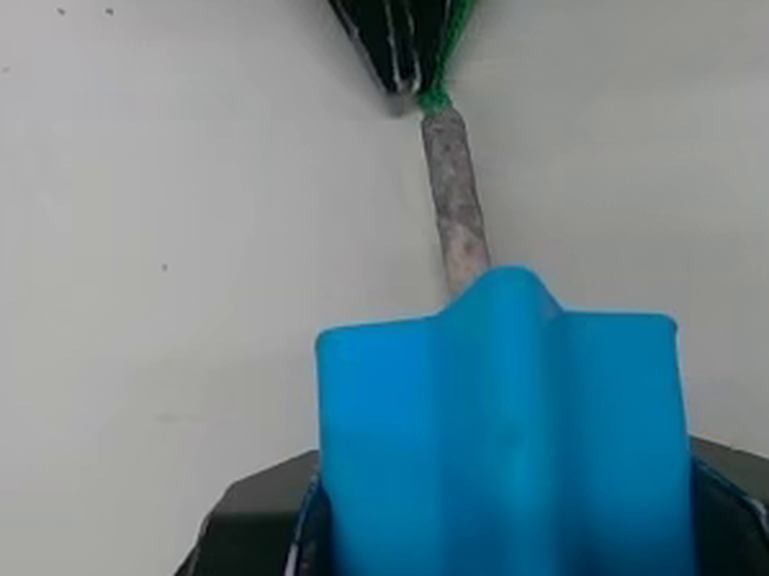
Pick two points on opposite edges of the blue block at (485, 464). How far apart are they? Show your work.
Actual size ≈ 3.0 cm
Endpoints: (322, 477), (689, 448)
Size in pixels = √((689 − 322)² + (477 − 448)²) = 368 px
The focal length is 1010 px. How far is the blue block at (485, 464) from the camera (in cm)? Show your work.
Depth = focal length × actual size ÷ size in pixels = 1010 × 3.0 ÷ 368 = 8.2 cm
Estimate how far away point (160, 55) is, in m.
0.12
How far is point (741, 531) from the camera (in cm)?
7.4
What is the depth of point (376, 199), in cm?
11.5
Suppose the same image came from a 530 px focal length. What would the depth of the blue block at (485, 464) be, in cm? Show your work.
Depth = focal length × actual size ÷ size in pixels = 530 × 3.0 ÷ 368 = 4.3 cm
